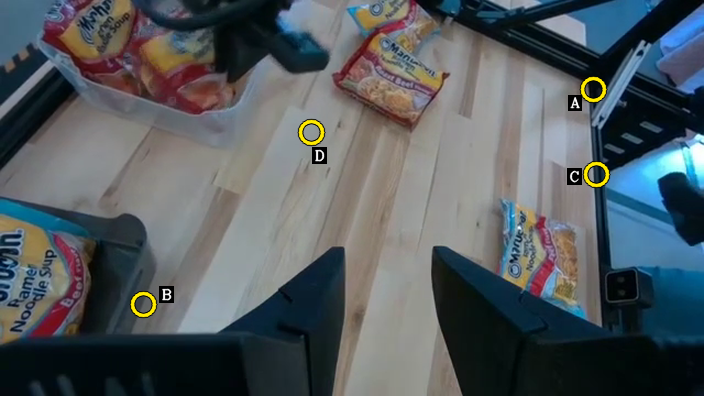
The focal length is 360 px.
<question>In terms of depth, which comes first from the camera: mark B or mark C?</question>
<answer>mark B</answer>
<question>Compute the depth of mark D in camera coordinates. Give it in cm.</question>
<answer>48</answer>
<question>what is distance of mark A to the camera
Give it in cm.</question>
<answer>69</answer>
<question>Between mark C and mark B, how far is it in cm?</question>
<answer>68</answer>
